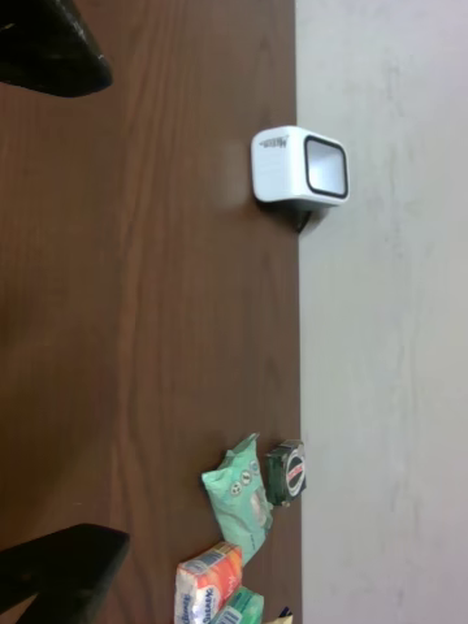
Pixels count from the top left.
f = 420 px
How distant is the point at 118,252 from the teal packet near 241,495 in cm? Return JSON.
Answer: {"answer_cm": 25.0}
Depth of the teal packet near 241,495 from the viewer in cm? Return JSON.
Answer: {"answer_cm": 40.1}
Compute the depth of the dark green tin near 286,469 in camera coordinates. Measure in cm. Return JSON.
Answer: {"answer_cm": 50.4}
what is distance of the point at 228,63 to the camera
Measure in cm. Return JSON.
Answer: {"answer_cm": 48.3}
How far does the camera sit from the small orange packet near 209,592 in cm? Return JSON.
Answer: {"answer_cm": 35.6}
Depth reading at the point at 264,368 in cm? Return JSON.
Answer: {"answer_cm": 52.1}
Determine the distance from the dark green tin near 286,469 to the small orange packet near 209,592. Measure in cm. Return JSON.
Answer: {"answer_cm": 17.6}
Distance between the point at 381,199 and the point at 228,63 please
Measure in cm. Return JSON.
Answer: {"answer_cm": 26.7}
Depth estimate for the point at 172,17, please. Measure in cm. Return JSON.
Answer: {"answer_cm": 39.8}
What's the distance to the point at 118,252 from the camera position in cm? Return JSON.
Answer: {"answer_cm": 32.8}
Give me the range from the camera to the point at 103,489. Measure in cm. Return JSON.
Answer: {"answer_cm": 30.5}
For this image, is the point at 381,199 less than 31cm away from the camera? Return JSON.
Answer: {"answer": false}
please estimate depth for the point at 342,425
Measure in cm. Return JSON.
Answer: {"answer_cm": 57.5}
